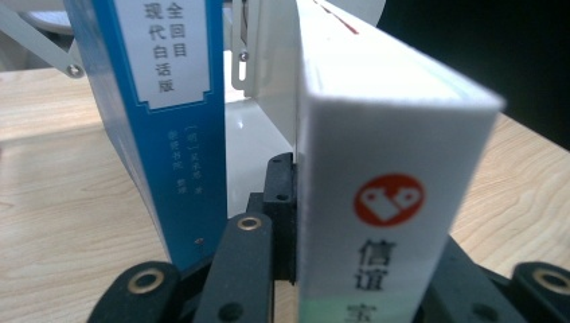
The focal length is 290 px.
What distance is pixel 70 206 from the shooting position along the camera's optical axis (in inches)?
7.41

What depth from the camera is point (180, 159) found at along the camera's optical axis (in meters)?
0.096

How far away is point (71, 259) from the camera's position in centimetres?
16.4

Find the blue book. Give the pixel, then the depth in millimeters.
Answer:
(168, 135), 88 millimeters

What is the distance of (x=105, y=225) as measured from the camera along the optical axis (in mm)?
182

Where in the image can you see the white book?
(389, 202)

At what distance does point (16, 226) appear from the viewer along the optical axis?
17.4cm

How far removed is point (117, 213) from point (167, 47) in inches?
6.12

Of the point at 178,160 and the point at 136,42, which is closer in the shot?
the point at 136,42

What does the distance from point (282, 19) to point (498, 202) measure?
0.235 m

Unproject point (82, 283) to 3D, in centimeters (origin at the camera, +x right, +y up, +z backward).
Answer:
(-10.9, -6.6, -15.6)

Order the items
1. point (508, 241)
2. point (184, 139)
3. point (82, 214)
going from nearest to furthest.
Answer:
point (184, 139) → point (82, 214) → point (508, 241)

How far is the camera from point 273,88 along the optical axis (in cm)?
26.2

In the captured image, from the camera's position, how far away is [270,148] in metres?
0.252

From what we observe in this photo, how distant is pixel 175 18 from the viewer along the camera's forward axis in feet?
0.223

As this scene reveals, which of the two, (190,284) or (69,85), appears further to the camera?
(69,85)

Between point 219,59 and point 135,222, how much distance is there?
14.8cm

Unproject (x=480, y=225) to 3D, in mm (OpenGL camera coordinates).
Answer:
(153, -50, -225)

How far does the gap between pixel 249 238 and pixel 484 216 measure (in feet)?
0.778
